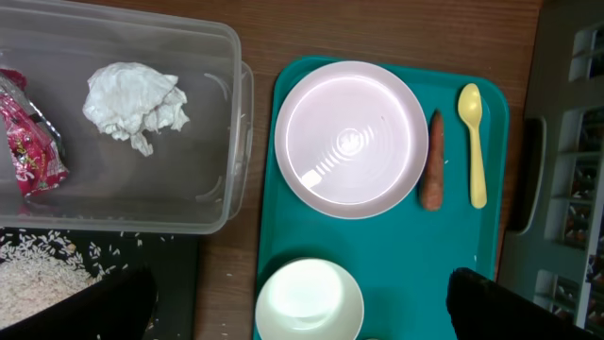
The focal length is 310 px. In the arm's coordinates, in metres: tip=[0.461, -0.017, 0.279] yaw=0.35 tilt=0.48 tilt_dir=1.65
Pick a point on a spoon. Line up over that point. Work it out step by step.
Spoon: at (468, 104)
Where the gripper would land: (269, 199)
Gap right in the picture ≈ 0.249 m
Gap up in the picture ≈ 0.121 m
Picture right, in the arm's axes = (cos(yaw), sin(yaw)) = (cos(0.35), sin(0.35)) = (0.939, 0.343)
Picture up, in the arm's axes = (-sin(yaw), cos(yaw)) = (-0.343, 0.939)
Move = gap right · picture right + gap up · picture up = 0.249 · (0.939, 0.343) + 0.121 · (-0.343, 0.939) = (0.192, 0.199) m
Target = tip + move = (0.461, -0.017) + (0.192, 0.199) = (0.653, 0.182) m
Distance to move = √(0.192² + 0.199²) = 0.277 m
Lined up before the move (within 0.02 m)? 0.277 ≥ 0.02, so no
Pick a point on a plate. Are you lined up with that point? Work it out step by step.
Plate: at (351, 128)
Where the gripper would land: (269, 199)
Gap right in the picture ≈ 0.100 m
Gap up in the picture ≈ 0.087 m
Picture right, in the arm's axes = (cos(yaw), sin(yaw)) = (cos(0.35), sin(0.35)) = (0.939, 0.343)
Picture up, in the arm's axes = (-sin(yaw), cos(yaw)) = (-0.343, 0.939)
Move = gap right · picture right + gap up · picture up = 0.100 · (0.939, 0.343) + 0.087 · (-0.343, 0.939) = (0.064, 0.116) m
Target = tip + move = (0.461, -0.017) + (0.064, 0.116) = (0.525, 0.099) m
Distance to move = √(0.064² + 0.116²) = 0.132 m
Lined up (within 0.02 m)? 0.132 ≥ 0.02, so no
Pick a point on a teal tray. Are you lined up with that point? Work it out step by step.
Teal tray: at (401, 248)
Where the gripper would land: (269, 199)
Gap right in the picture ≈ 0.168 m
Gap up in the picture ≈ -0.065 m
Picture right, in the arm's axes = (cos(yaw), sin(yaw)) = (cos(0.35), sin(0.35)) = (0.939, 0.343)
Picture up, in the arm's axes = (-sin(yaw), cos(yaw)) = (-0.343, 0.939)
Move = gap right · picture right + gap up · picture up = 0.168 · (0.939, 0.343) + (-0.065) · (-0.343, 0.939) = (0.180, -0.003) m
Target = tip + move = (0.461, -0.017) + (0.180, -0.003) = (0.641, -0.020) m
Distance to move = √(0.180² + (-0.003)²) = 0.180 m
Lined up (within 0.02 m)? 0.180 ≥ 0.02, so no
